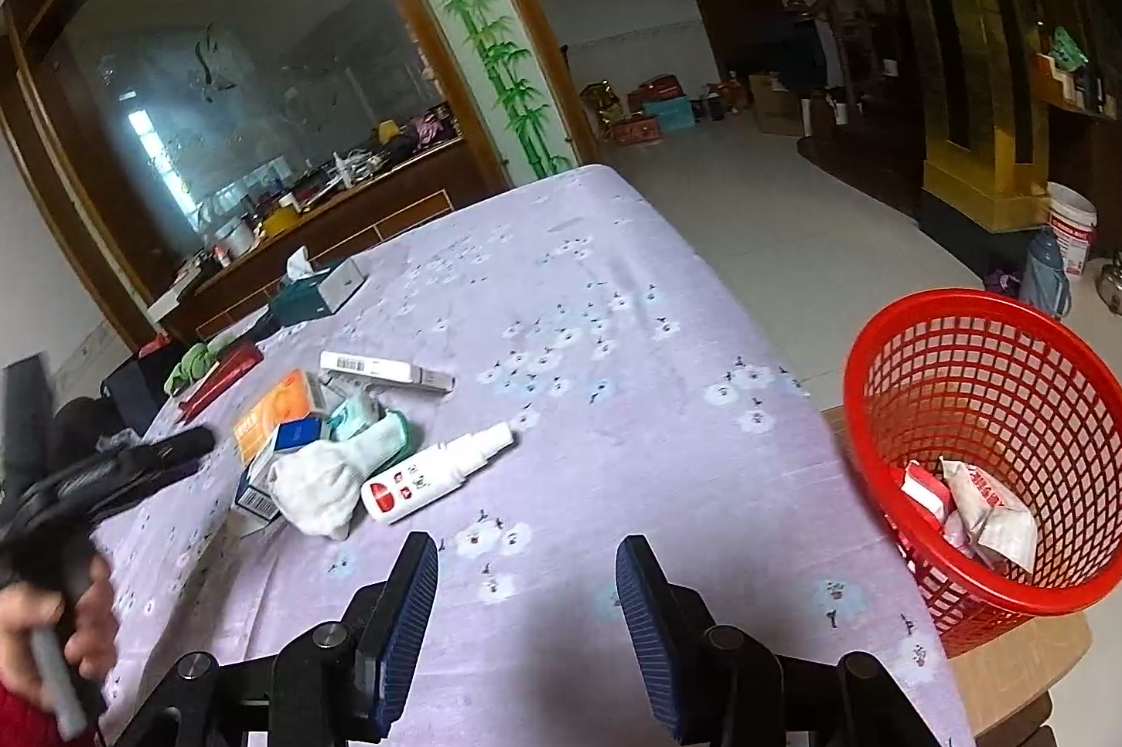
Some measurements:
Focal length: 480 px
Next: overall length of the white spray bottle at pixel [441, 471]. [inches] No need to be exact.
I'd say 4in.
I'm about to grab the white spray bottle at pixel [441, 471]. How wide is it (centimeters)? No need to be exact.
I'd estimate 3cm.
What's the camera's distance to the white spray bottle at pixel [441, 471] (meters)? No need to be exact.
Approximately 0.27m.
